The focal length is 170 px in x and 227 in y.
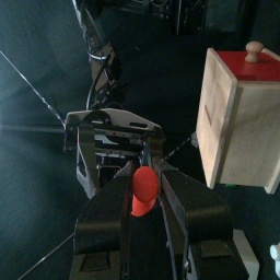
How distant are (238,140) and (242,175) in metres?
0.06

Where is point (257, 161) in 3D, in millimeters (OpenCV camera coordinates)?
(203, 26, 295)

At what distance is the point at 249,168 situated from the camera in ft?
1.00

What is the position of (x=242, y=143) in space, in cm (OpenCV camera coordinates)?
(17.2, 0.3, 28.8)

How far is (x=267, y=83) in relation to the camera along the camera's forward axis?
0.807 ft

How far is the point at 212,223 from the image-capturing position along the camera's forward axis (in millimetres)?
72

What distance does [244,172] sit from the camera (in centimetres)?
30.9

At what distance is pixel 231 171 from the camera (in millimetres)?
313

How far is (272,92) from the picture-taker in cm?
24.8

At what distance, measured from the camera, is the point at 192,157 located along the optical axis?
749 millimetres

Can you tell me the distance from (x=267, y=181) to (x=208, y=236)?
308mm

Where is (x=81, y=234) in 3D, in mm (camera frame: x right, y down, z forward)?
(-24, 29, 70)

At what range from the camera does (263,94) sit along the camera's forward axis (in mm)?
252

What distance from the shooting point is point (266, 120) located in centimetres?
26.6

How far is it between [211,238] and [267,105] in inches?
10.06
